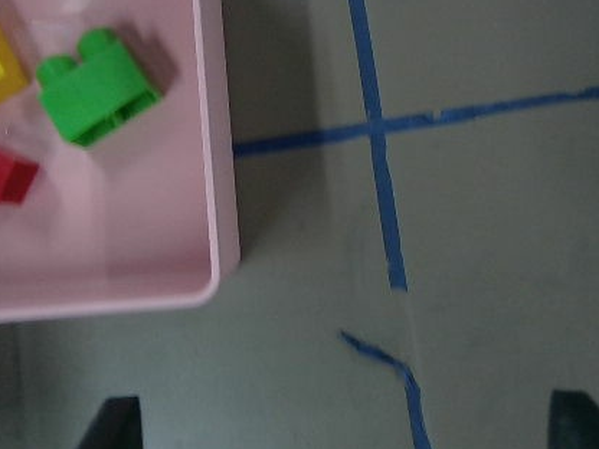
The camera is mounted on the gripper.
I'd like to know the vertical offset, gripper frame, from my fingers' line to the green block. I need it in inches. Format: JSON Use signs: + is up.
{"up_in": 2.9}
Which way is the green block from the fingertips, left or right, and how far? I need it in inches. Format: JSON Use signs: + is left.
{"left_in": 5.4}
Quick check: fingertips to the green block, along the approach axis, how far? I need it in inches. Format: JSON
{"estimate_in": 10.4}
